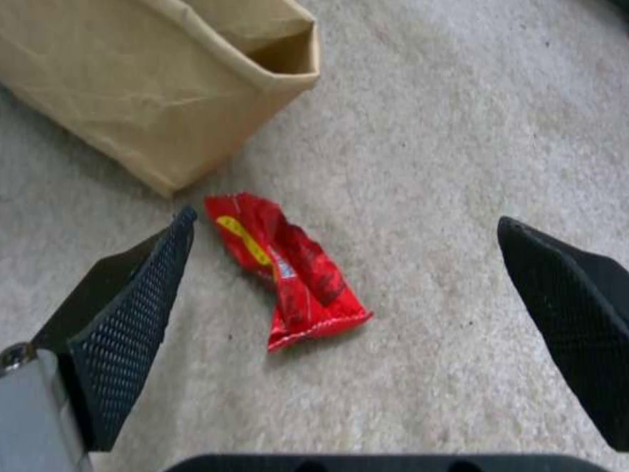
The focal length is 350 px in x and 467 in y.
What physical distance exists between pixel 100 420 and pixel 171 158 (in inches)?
3.81

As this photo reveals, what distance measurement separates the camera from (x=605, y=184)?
340mm

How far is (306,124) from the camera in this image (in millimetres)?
226

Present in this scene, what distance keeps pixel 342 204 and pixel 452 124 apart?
0.135 meters

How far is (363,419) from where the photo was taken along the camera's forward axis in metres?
0.161

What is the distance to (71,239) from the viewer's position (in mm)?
149

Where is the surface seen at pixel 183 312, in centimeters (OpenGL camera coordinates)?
(-5.7, -2.5, -15.4)

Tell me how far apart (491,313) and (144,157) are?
20.5 cm

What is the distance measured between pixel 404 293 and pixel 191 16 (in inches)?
5.80

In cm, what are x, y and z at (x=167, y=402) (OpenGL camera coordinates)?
(-5.7, -4.9, -13.8)

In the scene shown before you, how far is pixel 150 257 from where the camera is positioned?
9.5 cm

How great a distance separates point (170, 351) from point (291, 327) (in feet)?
0.168

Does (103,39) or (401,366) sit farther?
(401,366)

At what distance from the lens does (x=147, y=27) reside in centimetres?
12.5

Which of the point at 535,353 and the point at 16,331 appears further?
the point at 535,353

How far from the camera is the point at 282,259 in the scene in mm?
171

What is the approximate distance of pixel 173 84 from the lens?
0.438 ft

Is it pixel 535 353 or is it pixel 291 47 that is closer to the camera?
pixel 291 47

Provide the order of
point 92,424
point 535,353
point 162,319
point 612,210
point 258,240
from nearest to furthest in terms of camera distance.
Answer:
point 92,424
point 162,319
point 258,240
point 535,353
point 612,210

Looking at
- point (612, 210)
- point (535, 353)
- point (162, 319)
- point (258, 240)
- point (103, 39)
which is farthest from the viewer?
point (612, 210)

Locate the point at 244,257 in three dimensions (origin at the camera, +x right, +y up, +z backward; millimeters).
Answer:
(-33, -8, -166)

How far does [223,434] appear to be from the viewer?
140 millimetres

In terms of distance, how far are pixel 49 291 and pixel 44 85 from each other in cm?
6.3
